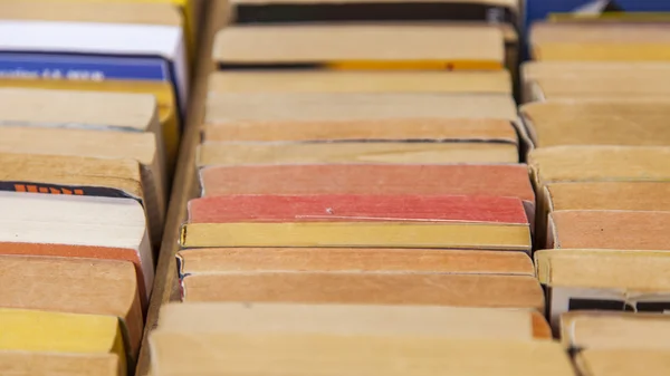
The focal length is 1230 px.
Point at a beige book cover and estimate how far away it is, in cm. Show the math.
Pixel: (356, 319)
Edge pixels: (162, 316), (547, 326)
Apparent size = √((547 - 162)² + (326 - 316)²) = 385 px
Real size ≈ 11.0 cm
Distance = focal length · real size / apparent size = 1230 · 11.0 / 385 = 35.1 cm
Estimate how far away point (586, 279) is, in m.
0.359
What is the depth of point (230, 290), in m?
0.365
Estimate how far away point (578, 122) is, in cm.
42.3
